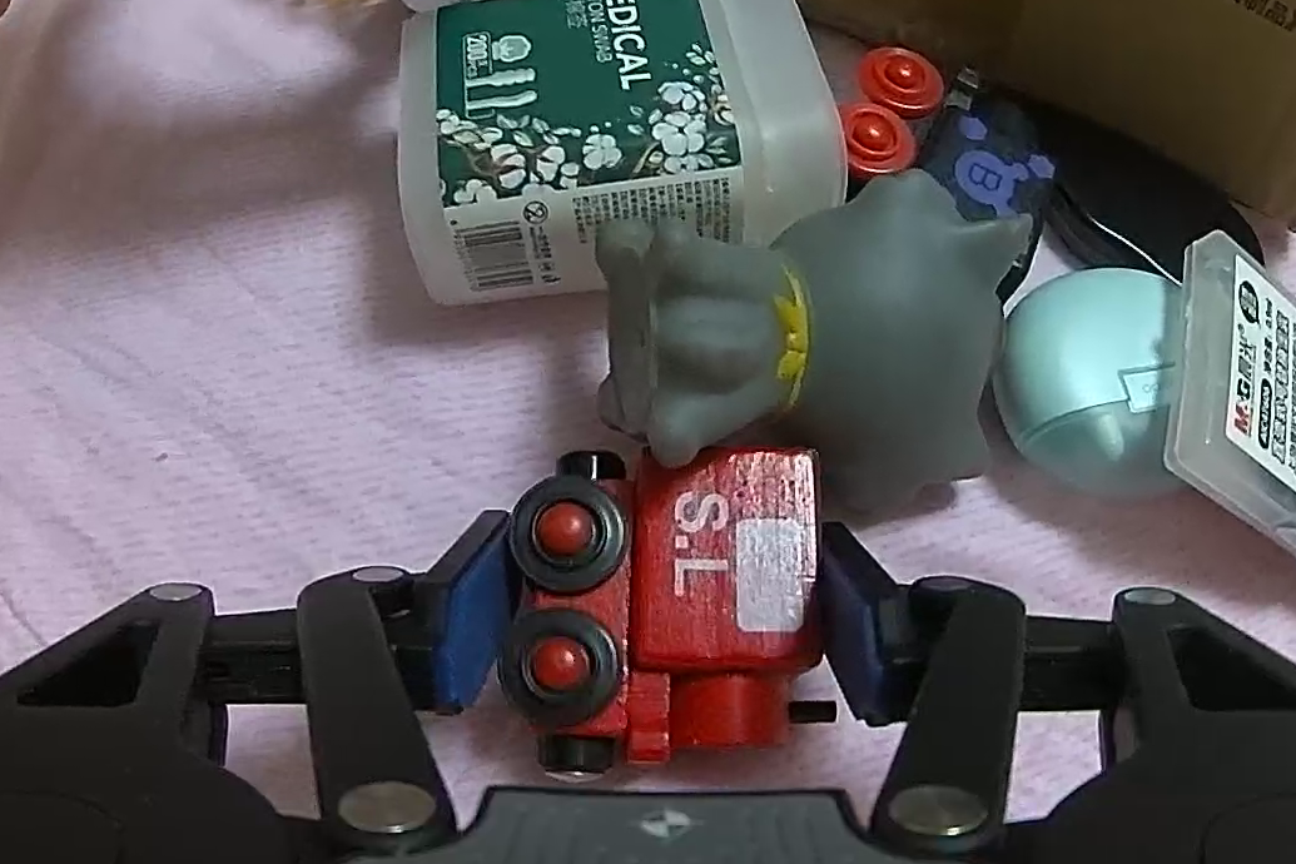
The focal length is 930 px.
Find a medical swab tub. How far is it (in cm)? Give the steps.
Pixel: (597, 128)
Edge pixels: (397, 166), (832, 98)
Span in pixels = √((832 − 397)² + (166 − 98)²) = 440 px
Physical span ≈ 8.2 cm
Depth = focal length × physical span ÷ span in pixels = 930 × 8.2 ÷ 440 = 17.3 cm
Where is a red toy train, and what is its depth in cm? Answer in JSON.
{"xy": [685, 591], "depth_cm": 12.5}
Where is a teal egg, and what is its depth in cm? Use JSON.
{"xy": [1086, 391], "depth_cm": 16.6}
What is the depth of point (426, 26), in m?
0.181
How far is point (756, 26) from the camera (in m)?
0.179
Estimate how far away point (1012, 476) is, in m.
0.178
